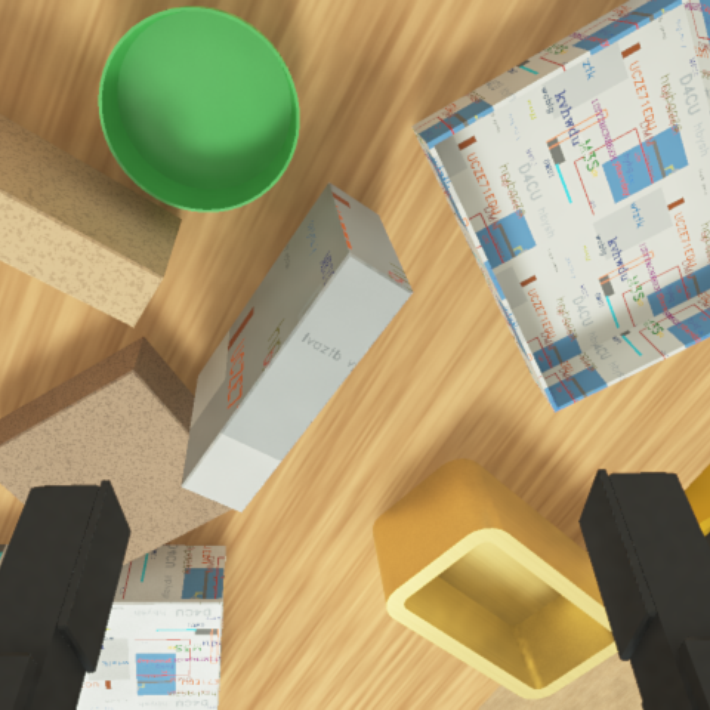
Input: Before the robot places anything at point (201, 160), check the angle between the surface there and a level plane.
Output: 0°
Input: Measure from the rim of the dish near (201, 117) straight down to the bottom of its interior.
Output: 2.1 cm
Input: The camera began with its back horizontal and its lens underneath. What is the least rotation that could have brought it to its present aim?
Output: 31°
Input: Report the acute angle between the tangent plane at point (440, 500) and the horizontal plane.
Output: 90°
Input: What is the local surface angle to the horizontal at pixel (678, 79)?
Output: 0°
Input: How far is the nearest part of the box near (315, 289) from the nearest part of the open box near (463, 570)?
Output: 10.4 cm
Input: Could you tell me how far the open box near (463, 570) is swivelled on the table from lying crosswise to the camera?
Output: 45°
